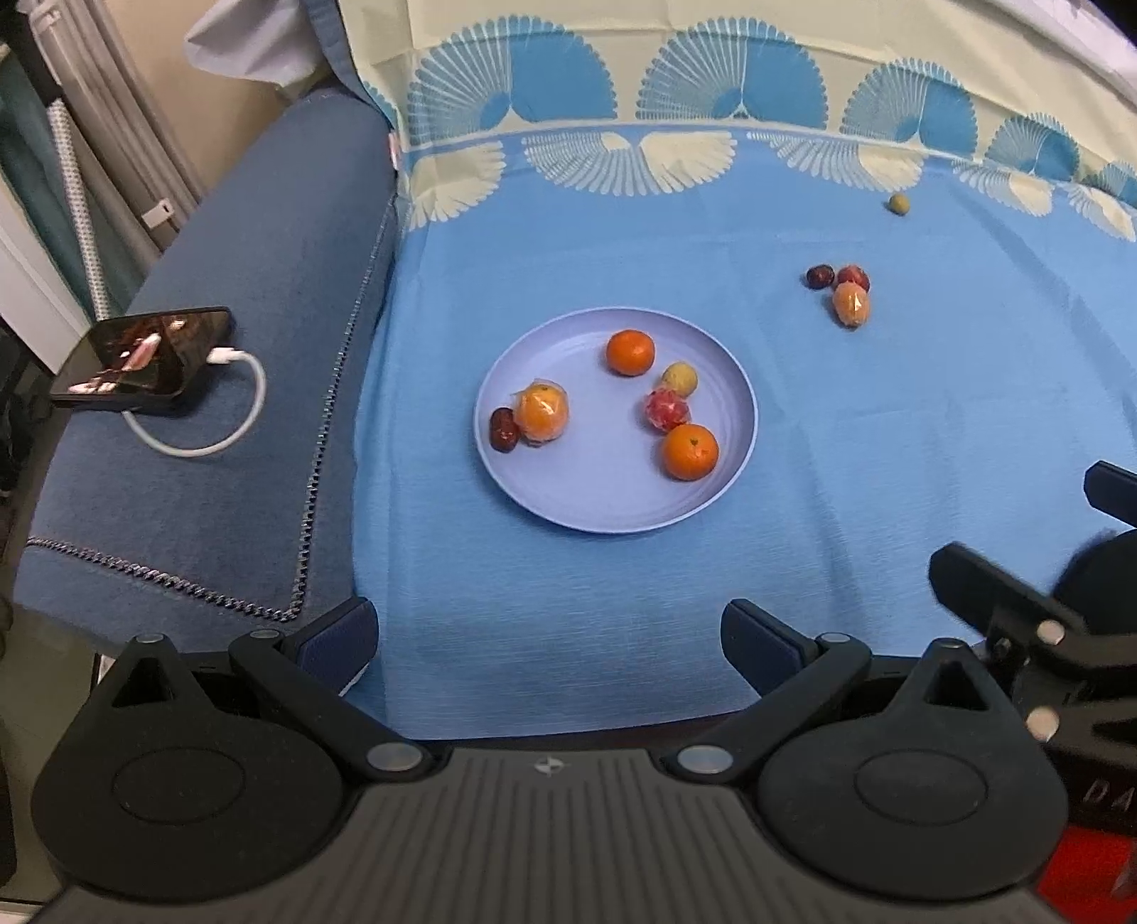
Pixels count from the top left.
how far is the lilac plate at pixel (605, 498) from the dark date at pixel (503, 431) in real life
(Unit: cm) Roughly 8.5 centimeters
How far back from the lens is the phone? (Unit: cm) Roughly 25.2 centimeters
Need depth of the wrapped orange from the camera. (Unit: cm) Roughly 35.7 centimeters
the dark date vs the small green-yellow fruit at pixel (897, 205), which is further away The small green-yellow fruit
To pick up the lilac plate, how wide is it across? (Unit: cm) Roughly 19.9 centimeters
Compute the depth of the wrapped red fruit at pixel (666, 411) in camera coordinates. (Unit: cm) Roughly 35.5 centimeters
From where this photo was taken, how far away is the small yellow fruit at pixel (681, 379)? (Unit: cm) Roughly 37.3 centimeters
